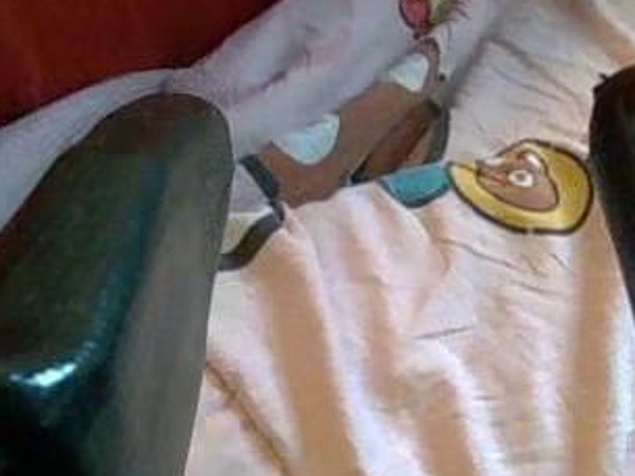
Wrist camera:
Depth to the point at (456, 398), please. Roughly is fine. Spell it out. Answer: Three hundred fifty-five millimetres
Depth to the point at (506, 169), please. Roughly is fine. Spell it out. Answer: Four hundred forty-four millimetres
Depth to the point at (459, 447), please. Roughly is fine. Spell it out. Answer: Three hundred forty-three millimetres
